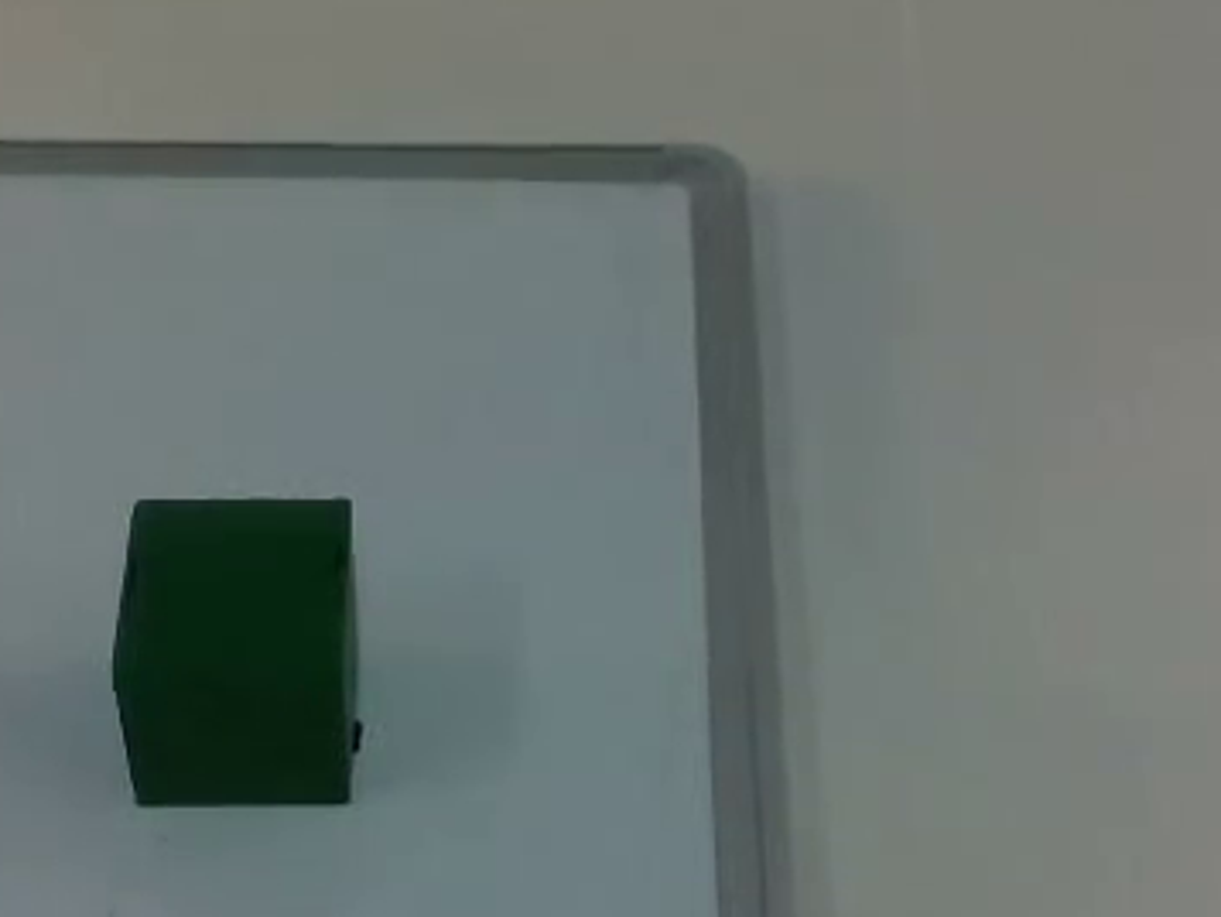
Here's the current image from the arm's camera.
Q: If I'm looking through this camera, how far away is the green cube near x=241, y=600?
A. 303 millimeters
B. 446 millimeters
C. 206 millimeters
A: B.
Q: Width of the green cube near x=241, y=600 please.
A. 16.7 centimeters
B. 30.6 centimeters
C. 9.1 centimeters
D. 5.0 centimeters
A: D.
